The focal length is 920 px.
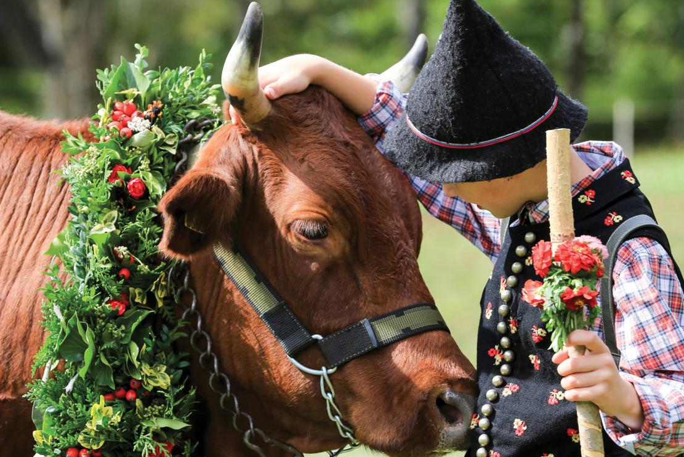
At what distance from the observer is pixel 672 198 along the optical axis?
61.2 ft

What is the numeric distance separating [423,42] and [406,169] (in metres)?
1.26

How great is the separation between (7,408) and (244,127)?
1297 millimetres

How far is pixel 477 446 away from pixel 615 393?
732mm

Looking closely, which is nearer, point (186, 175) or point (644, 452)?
point (644, 452)

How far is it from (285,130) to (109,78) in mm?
744

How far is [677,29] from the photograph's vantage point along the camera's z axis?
4314 cm

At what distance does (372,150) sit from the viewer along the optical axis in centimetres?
336

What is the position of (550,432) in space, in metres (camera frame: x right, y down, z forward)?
(0.64, 0.63, 2.82)

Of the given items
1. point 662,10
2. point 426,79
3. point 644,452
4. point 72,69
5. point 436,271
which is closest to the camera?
point 644,452

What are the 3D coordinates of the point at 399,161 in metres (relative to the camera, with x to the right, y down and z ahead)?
(0.19, -0.22, 3.04)

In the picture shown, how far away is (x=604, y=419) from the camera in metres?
2.57

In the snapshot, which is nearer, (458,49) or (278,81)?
(458,49)

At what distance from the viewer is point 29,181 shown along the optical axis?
3.51m

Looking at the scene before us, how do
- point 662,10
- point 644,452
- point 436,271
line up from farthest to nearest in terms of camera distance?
point 662,10 > point 436,271 > point 644,452

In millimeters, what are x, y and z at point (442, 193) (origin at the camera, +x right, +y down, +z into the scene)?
(391, -133, 3556)

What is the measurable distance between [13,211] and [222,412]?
1.09m

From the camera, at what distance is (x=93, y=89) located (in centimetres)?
2078

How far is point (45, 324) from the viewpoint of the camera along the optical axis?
311cm

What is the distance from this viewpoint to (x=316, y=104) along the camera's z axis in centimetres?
340

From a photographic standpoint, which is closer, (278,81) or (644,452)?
(644,452)

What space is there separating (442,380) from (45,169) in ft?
5.66

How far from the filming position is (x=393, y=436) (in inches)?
120
